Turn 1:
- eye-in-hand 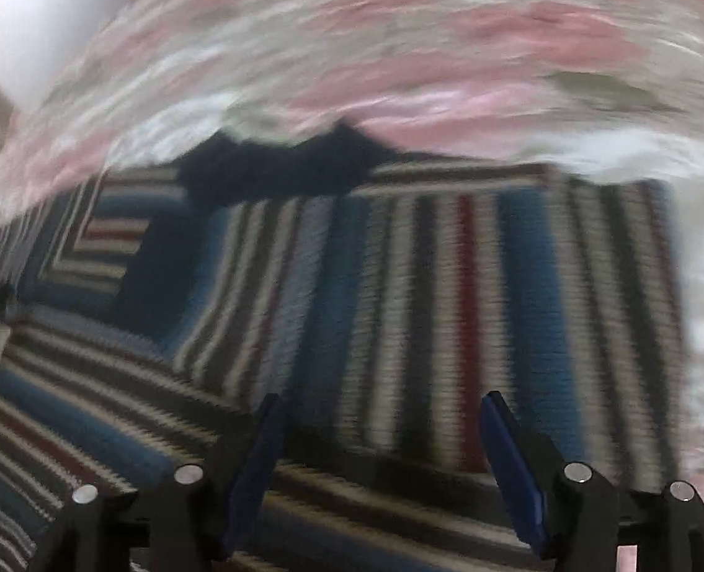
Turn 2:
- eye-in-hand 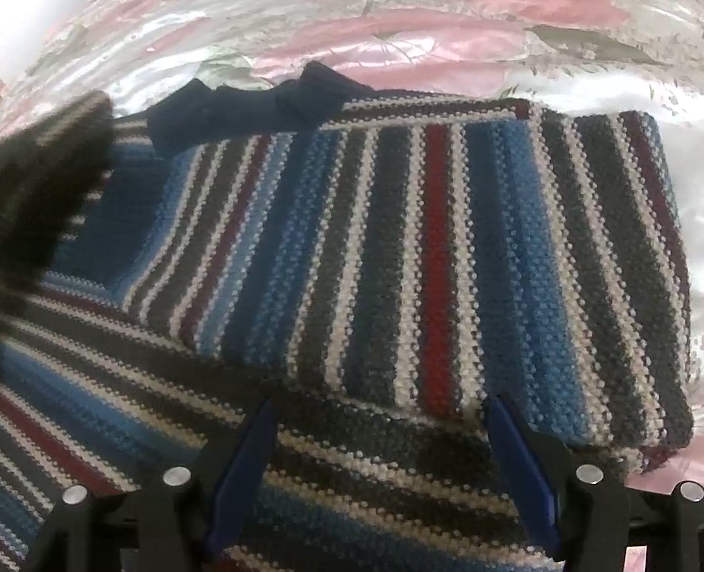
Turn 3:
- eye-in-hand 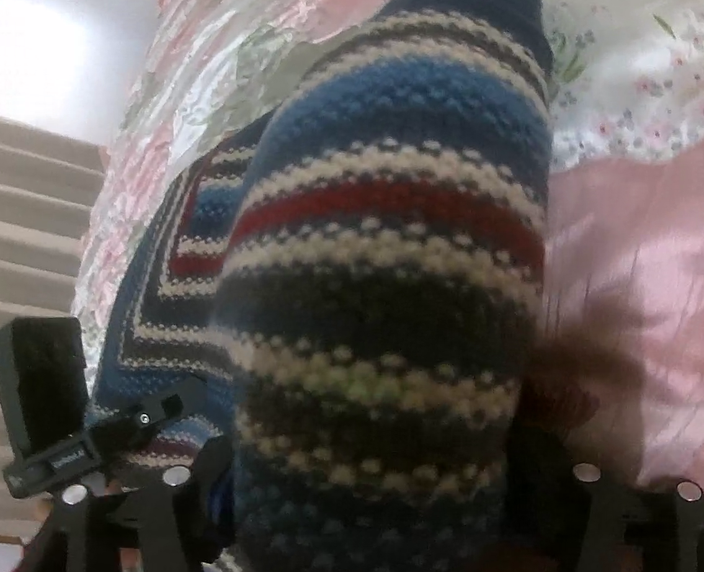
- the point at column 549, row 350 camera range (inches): 4
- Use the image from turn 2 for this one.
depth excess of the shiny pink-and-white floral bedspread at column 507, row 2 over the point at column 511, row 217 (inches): 4
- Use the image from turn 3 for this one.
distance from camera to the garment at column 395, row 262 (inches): 2
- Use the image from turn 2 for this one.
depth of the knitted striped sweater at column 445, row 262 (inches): 6
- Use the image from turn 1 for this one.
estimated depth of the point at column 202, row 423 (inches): 8
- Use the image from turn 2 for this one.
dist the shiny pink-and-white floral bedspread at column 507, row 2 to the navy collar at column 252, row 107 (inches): 10
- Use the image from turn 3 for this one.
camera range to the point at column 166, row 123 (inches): 19
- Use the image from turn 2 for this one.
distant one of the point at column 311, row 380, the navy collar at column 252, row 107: navy collar at column 252, row 107
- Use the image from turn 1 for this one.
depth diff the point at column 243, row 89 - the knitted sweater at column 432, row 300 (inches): 6
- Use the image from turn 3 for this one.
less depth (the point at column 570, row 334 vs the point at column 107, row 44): point at column 570, row 334
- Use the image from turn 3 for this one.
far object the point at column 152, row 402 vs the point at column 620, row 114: point at column 152, row 402
